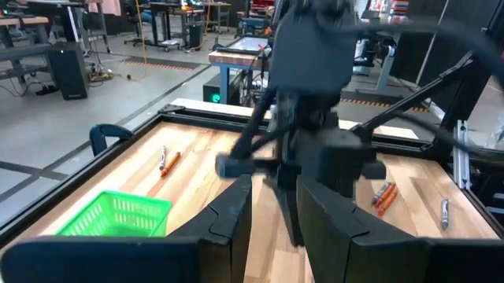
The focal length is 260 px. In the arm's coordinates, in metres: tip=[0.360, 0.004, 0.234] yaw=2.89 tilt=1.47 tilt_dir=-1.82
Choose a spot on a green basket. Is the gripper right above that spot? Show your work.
Green basket: at (121, 215)
Where the gripper would land: below the image
Error right in the image ≈ -0.196 m
Error up in the image ≈ 0.200 m
Image right, in the arm's axes = (cos(yaw), sin(yaw)) = (cos(2.89), sin(2.89)) = (-0.969, 0.249)
Image up, in the arm's axes = (-sin(yaw), cos(yaw)) = (-0.249, -0.969)
Move = error right × image right + error up × image up = -0.196 × (-0.969, 0.249) + 0.200 × (-0.249, -0.969) = (0.140, -0.243) m
New position = tip + move = (0.360, 0.004) + (0.140, -0.243) = (0.500, -0.239) m
Distance to move = √(0.140² + (-0.243)²) = 0.280 m
Lined up (within 0.02 m)? 0.280 ≥ 0.02, so no
